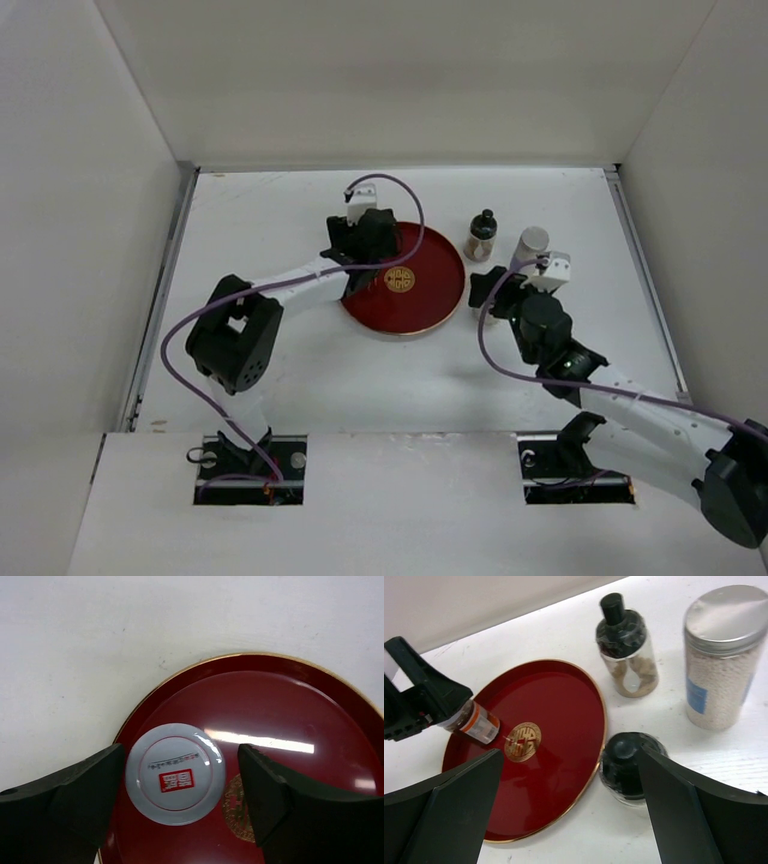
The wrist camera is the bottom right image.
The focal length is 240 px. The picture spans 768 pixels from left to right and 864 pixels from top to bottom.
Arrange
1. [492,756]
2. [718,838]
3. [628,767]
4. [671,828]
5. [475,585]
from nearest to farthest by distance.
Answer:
[718,838], [671,828], [492,756], [628,767], [475,585]

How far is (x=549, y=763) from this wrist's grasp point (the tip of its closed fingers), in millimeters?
204

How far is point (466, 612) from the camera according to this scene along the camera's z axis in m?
0.609

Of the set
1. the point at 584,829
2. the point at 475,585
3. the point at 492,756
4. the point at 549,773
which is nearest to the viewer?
the point at 492,756

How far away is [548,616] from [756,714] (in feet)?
1.438

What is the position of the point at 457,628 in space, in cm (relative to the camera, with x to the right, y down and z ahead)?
(-33.7, -26.6, 65.9)

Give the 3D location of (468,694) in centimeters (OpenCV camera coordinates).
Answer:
(-15.7, -4.0, 33.8)

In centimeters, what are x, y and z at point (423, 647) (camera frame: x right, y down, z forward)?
(-48.4, -23.4, 73.4)

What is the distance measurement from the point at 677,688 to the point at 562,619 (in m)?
0.299

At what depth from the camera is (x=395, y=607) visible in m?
0.606

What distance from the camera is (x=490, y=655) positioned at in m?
0.549

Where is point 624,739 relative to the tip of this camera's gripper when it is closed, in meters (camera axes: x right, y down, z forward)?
(0.041, -0.006, 0.031)

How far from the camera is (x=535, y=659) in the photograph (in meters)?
0.475

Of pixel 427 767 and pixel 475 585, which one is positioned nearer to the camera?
pixel 427 767

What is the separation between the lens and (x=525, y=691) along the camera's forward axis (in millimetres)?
440

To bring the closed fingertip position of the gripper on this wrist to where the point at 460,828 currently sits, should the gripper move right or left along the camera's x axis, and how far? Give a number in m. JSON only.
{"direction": "left", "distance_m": 0.043}

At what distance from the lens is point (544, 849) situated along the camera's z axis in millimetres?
296

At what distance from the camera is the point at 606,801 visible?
11.53 inches

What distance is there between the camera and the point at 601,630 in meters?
0.273

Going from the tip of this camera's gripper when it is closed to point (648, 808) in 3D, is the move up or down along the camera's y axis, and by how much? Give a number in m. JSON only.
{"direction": "down", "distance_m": 0.027}

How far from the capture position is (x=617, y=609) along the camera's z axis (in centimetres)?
24.5

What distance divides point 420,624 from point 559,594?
41.3cm

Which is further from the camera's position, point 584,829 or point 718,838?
point 584,829

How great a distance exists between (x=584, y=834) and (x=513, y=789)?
5.07 inches

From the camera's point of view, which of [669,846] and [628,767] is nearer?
[669,846]

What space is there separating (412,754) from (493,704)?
217 millimetres

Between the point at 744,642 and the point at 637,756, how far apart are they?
0.110m
